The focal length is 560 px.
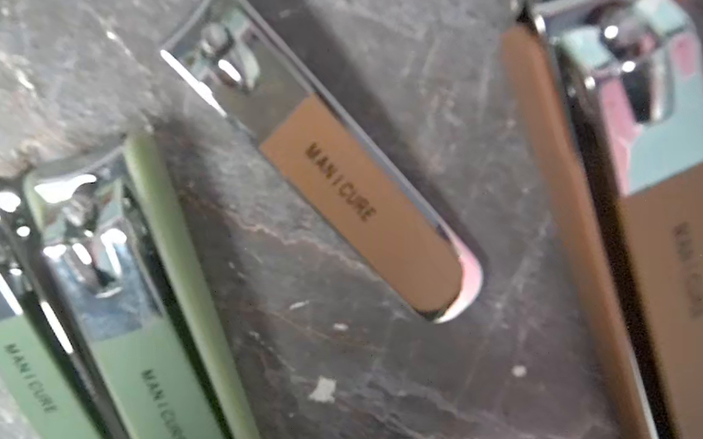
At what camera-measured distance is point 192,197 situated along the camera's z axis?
89 mm

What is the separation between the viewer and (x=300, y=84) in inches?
3.21

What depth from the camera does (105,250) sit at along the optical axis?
0.081 meters

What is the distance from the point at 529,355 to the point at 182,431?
59 mm

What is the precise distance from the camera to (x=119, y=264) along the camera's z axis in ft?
0.268

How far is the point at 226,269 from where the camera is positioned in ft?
0.297

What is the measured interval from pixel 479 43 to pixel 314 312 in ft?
0.151

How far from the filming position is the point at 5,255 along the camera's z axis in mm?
84

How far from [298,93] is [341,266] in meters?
0.027

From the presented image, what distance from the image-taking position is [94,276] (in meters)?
0.082

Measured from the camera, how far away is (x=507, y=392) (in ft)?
0.318

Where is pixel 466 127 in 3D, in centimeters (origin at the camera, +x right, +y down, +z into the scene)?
(1.7, -1.3, 8.8)

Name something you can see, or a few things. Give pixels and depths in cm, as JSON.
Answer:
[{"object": "large green clipper", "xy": [190, 399], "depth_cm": 8.7}, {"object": "small green clipper", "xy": [27, 340], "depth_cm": 8.4}]

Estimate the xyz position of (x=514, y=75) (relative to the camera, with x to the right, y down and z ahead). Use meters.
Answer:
(0.023, -0.019, 0.085)

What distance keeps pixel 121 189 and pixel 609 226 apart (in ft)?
0.231
